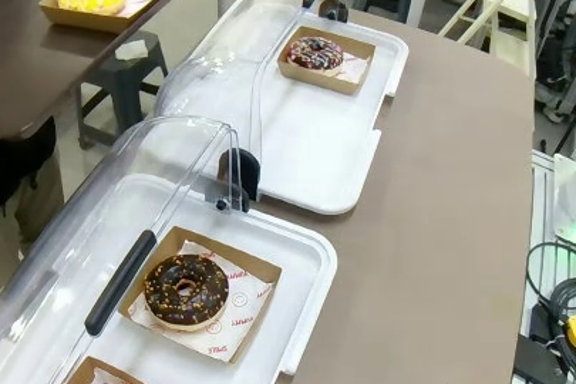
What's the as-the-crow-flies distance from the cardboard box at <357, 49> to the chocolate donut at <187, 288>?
around 22.1 inches
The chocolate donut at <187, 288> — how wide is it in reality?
around 3.6 inches
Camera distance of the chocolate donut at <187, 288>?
around 22.3 inches
